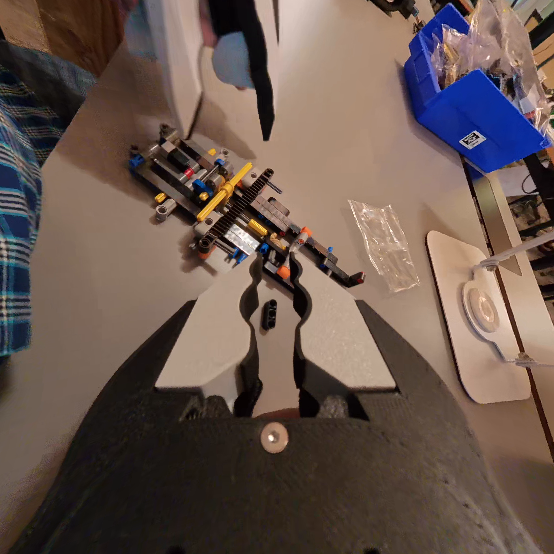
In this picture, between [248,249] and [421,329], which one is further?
[421,329]

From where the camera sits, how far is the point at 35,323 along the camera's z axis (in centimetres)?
12.1

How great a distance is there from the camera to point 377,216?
29.2 centimetres

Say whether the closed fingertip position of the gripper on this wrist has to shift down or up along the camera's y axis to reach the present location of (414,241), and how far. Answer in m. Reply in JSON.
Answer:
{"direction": "up", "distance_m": 0.034}

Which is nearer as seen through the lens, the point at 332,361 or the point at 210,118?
the point at 332,361

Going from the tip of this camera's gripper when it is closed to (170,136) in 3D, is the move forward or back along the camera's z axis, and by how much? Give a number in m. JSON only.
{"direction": "forward", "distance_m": 0.026}

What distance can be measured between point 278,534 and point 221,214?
0.564 ft

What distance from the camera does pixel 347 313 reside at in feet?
0.287

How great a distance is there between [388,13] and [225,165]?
0.811 m

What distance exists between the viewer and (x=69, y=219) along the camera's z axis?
14.3 centimetres

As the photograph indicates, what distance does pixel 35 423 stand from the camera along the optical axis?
11.0cm

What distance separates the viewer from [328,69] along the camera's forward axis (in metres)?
0.361

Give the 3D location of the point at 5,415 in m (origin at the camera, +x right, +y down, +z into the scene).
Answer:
(-0.125, 0.064, 0.107)

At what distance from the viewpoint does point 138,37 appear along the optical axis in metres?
0.138

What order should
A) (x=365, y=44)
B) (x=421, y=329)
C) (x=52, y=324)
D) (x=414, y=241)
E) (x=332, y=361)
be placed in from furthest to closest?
(x=365, y=44) > (x=414, y=241) > (x=421, y=329) > (x=52, y=324) > (x=332, y=361)

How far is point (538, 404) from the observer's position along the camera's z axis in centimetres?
32.7

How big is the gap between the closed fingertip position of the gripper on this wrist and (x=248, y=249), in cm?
4.0

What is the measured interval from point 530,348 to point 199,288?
51.6 centimetres

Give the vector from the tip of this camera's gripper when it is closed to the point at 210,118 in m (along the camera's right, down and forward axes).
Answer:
(-0.064, -0.136, 0.068)

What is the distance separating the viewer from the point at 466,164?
512mm

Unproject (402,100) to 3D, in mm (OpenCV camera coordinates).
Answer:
(247, -349, 460)

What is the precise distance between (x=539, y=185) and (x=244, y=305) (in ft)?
7.042

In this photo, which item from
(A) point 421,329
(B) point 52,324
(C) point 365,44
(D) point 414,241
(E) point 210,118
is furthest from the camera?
(C) point 365,44

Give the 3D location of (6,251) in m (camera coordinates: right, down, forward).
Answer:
(-0.097, -0.009, 0.083)

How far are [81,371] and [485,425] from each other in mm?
381

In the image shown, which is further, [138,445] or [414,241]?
[414,241]

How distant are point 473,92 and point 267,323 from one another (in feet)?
1.761
